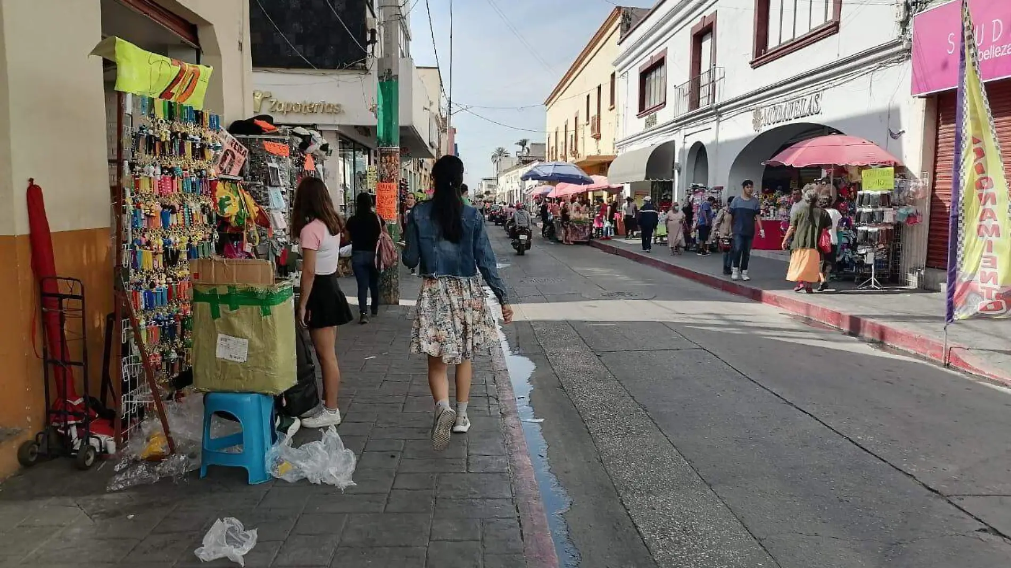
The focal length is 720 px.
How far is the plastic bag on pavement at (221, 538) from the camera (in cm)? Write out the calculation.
Edge pixels: (234, 517), (209, 561)
Real size ≈ 23.2 cm
Size in the image = √((234 - 209)² + (561 - 517)²) = 51 px
Depth = focal length · real size / size in the image = 720 · 23.2 / 51 = 327.5 cm
